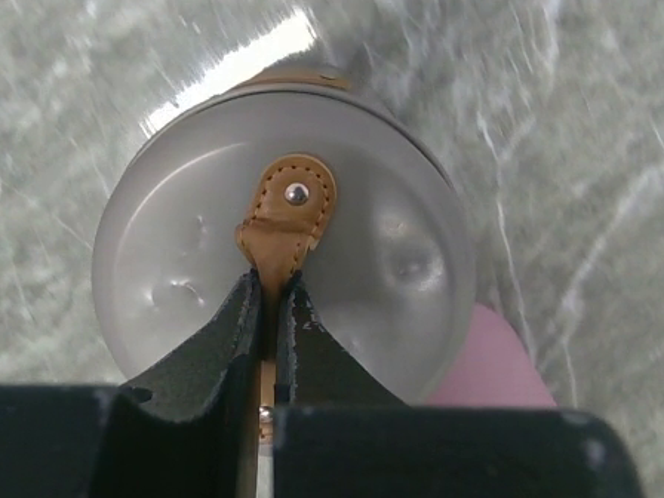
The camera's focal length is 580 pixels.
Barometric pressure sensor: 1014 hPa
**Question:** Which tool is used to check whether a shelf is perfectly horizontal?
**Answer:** A spirit level

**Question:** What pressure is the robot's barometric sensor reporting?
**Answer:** The barometric sensor is reporting 1014 hPa.

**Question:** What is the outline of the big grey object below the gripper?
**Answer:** Round

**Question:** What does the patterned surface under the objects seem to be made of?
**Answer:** Marble or marble-look stone

**Question:** What is the distance between the camera and the spot at pixel (15, 197)?
**Answer:** Roughly 31 centimetres from the viewpoint.

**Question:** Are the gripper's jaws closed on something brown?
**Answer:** Yes, the jaws are pinching a brown strap.

**Question:** Next: the spot at pixel (645, 135) or the shiny metal stud seen at (297, 194), which is closer to the camera?
**Answer:** The shiny metal stud seen at (297, 194) sits closer.

